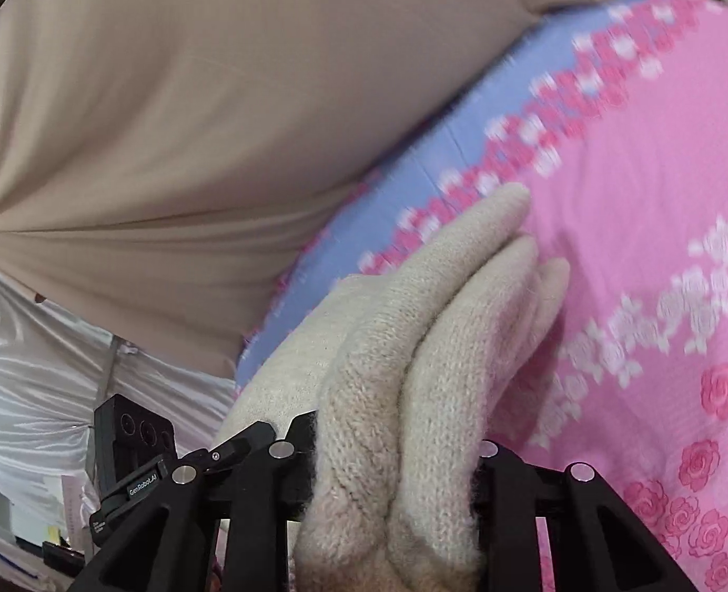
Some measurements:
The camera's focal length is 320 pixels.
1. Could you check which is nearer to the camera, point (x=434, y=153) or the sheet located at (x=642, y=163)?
the sheet located at (x=642, y=163)
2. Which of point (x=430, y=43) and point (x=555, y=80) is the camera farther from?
point (x=430, y=43)
